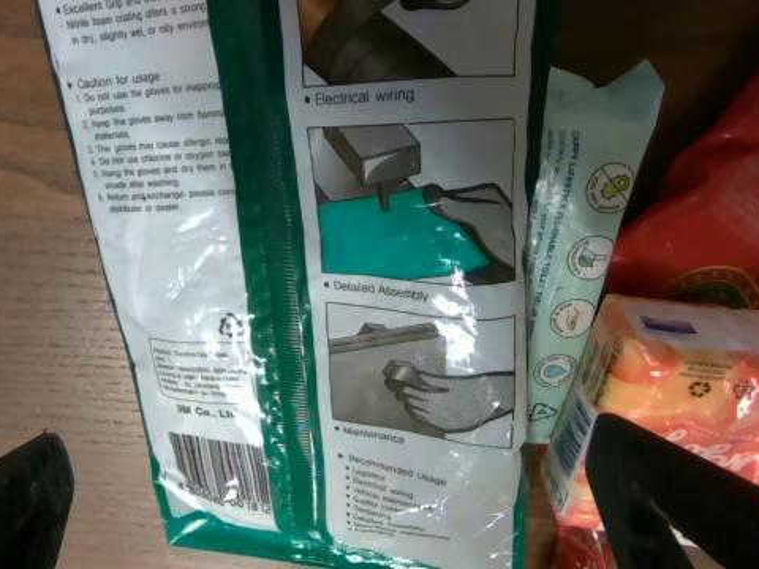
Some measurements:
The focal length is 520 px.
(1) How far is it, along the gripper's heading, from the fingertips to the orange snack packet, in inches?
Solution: 1.3 in ahead.
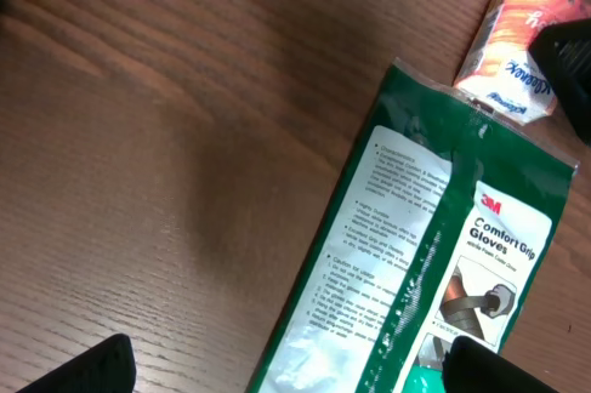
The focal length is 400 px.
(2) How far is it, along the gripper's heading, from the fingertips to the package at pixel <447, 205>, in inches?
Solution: 5.4 in ahead.
